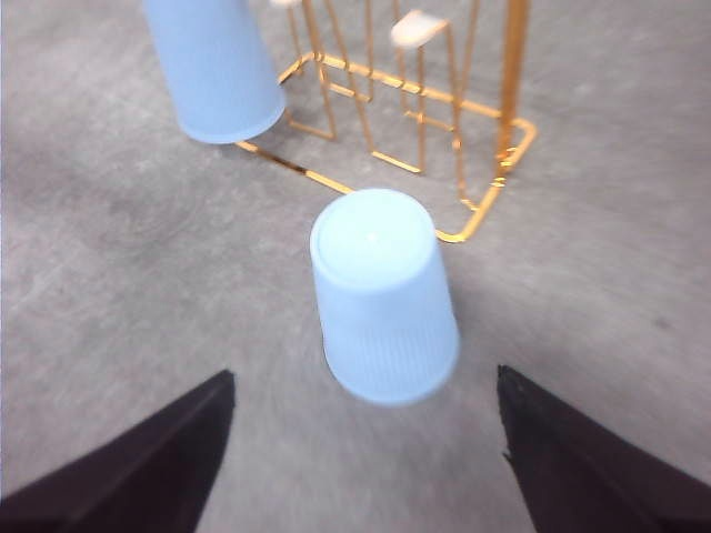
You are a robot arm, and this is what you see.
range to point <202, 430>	10 centimeters
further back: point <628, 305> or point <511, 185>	point <511, 185>
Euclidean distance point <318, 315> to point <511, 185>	17 centimeters
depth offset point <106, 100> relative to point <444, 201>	11 centimeters
